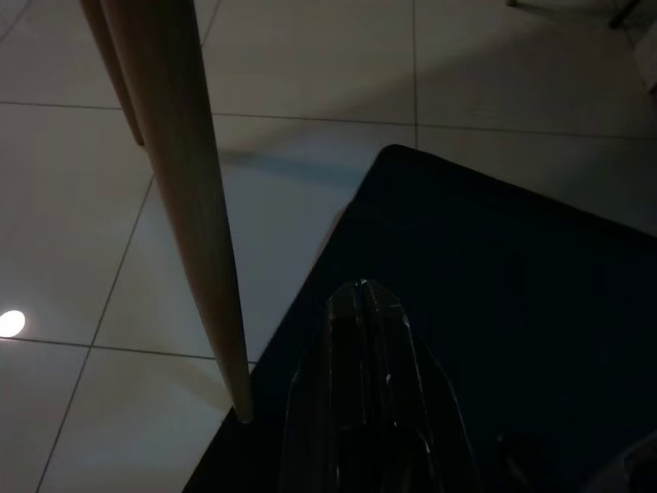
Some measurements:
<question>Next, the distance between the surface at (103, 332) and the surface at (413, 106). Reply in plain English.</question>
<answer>83.3 cm</answer>
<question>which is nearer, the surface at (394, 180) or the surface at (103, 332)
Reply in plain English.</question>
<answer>the surface at (103, 332)</answer>
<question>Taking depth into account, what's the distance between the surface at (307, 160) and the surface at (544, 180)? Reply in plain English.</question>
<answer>It comes to 52.7 cm.</answer>
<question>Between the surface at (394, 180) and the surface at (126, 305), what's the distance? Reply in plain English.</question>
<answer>Around 59.6 cm.</answer>
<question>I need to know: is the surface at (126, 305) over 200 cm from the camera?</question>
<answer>no</answer>
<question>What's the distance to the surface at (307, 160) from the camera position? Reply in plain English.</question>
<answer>90.9 cm or so.</answer>
